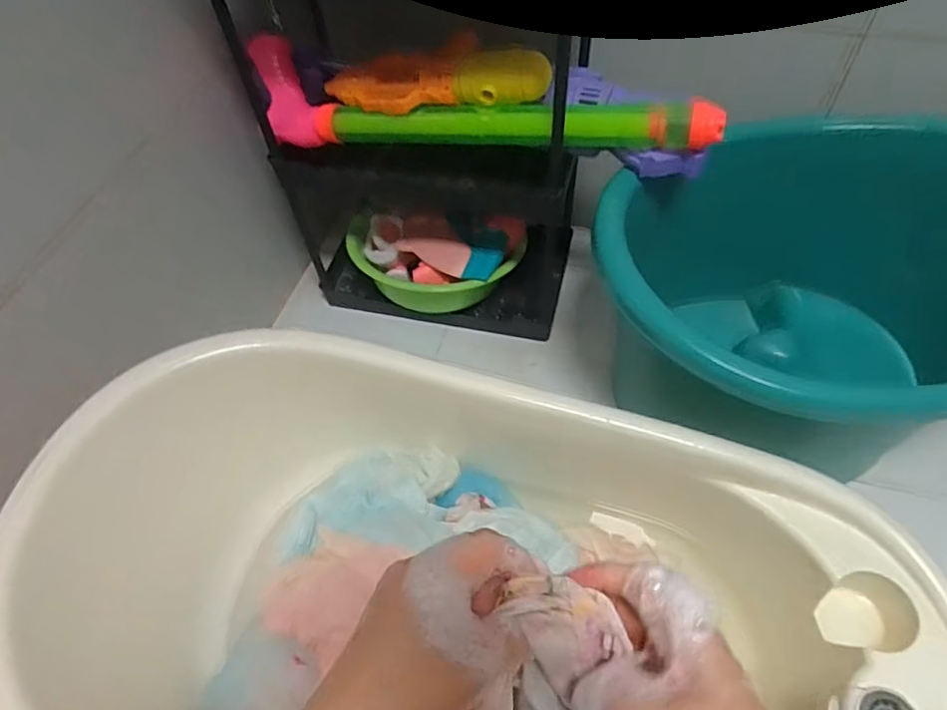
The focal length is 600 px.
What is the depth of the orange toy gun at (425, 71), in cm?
71.6
